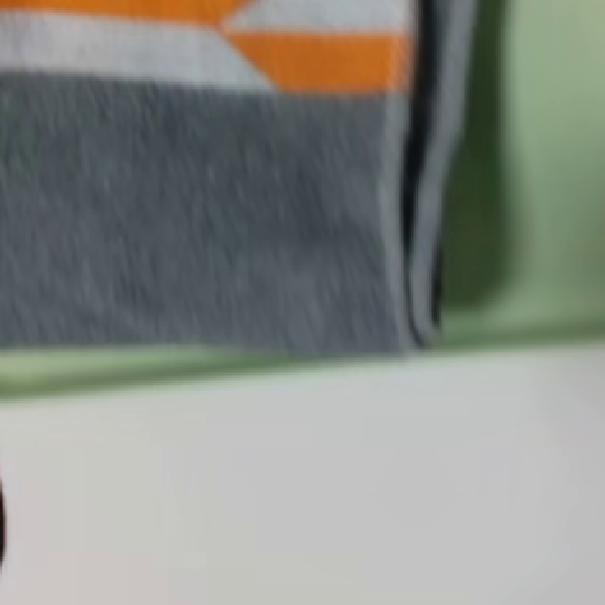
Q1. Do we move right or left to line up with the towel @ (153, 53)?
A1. Left.

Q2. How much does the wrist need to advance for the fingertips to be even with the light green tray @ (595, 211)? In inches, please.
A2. 6.4 in.

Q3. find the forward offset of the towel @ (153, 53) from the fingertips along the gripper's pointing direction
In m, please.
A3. 0.159 m.

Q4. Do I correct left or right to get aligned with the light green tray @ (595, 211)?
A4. Right.

